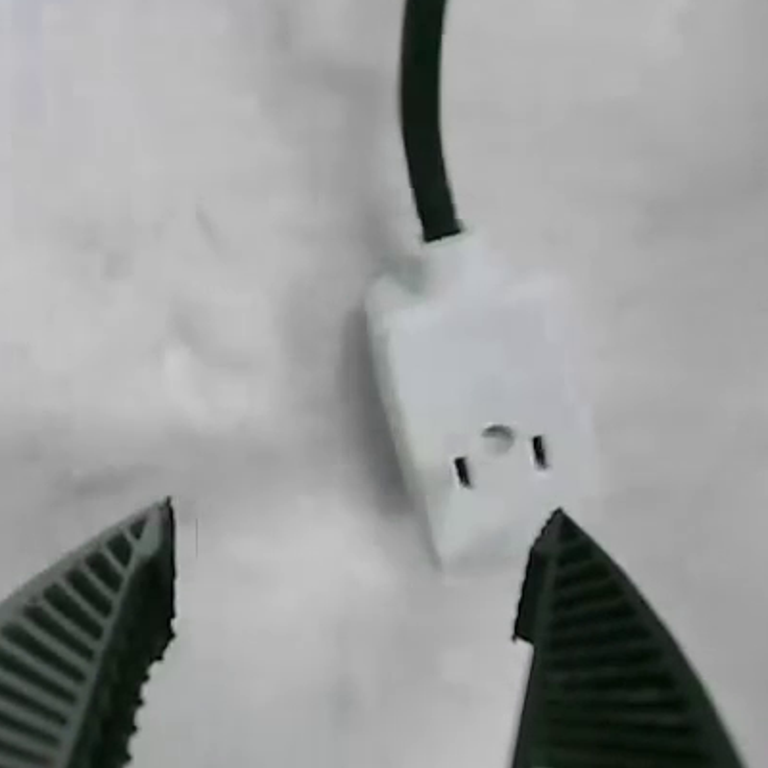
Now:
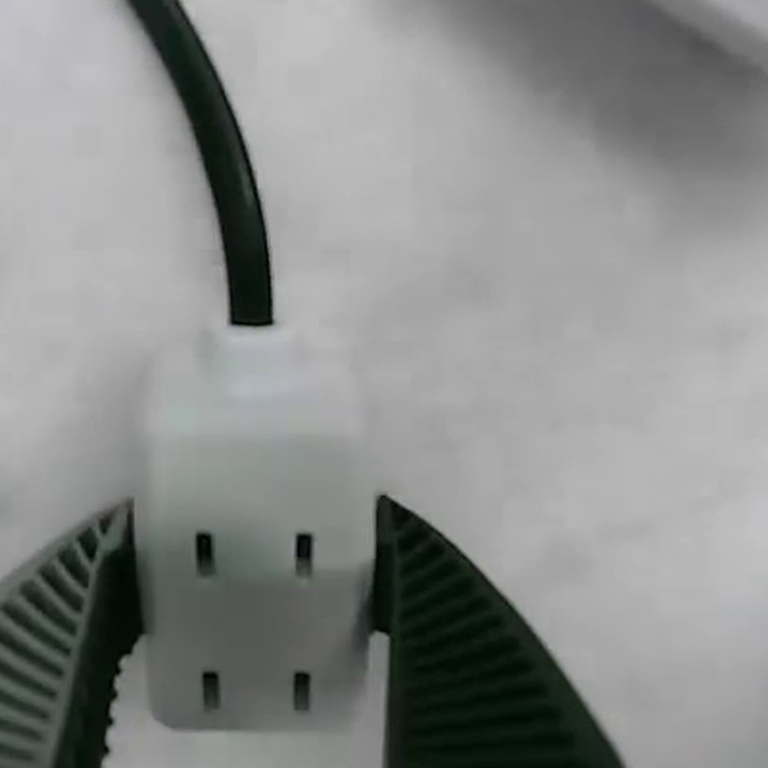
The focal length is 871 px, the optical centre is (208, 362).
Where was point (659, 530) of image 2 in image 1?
out of view
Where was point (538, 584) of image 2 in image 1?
[750, 447]
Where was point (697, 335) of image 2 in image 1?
out of view
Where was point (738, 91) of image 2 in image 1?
out of view
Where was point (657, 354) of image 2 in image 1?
out of view
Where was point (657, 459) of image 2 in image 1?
out of view
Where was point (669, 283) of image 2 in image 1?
out of view
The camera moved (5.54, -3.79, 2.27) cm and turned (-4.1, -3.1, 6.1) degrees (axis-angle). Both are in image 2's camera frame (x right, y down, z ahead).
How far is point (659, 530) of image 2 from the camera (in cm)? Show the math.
Match in image 1: out of view, so can't triangulate
Depth by eye ≈ 11.9 cm
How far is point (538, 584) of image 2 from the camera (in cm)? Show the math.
Match in image 1: (750, 447)
Lens distortion: small
Without the rotation = (750, 447) rotated by (4.1, 3.1, -6.1) degrees = (819, 324)
Parallax in x = 819 - 538 = 281 px
Pixels from centre = 819 - 208 = 611 px
Depth = (focal length · move right - pixels from centre · move ahead) / parallax = (871 · 5.54 - 611 · 2.27) / 281 = (4825.34 - 1386.97) / 281 = 3438.37 / 281 = 12.2 cm
